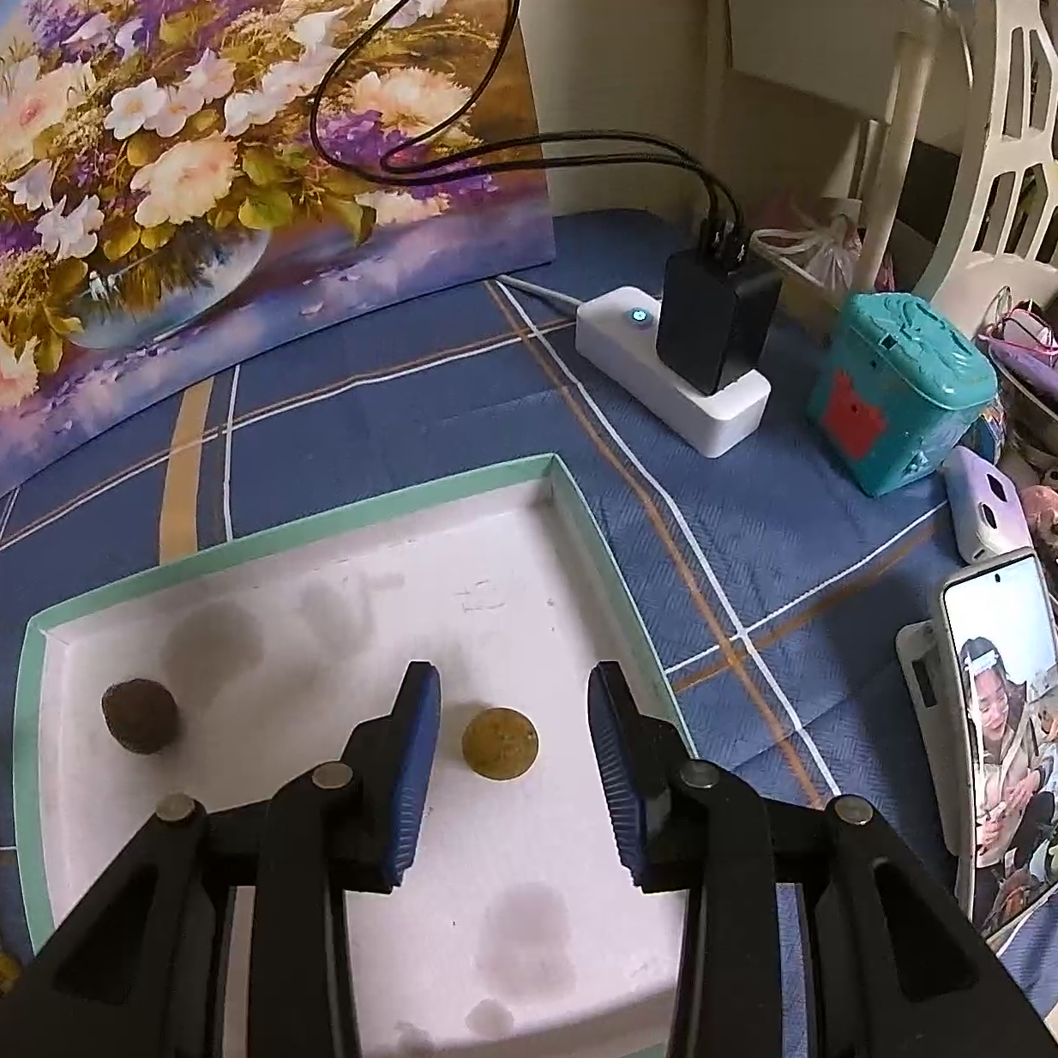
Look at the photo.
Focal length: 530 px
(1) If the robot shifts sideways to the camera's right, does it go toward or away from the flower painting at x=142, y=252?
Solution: Away from
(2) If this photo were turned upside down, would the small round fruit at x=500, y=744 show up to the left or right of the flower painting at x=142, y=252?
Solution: Left
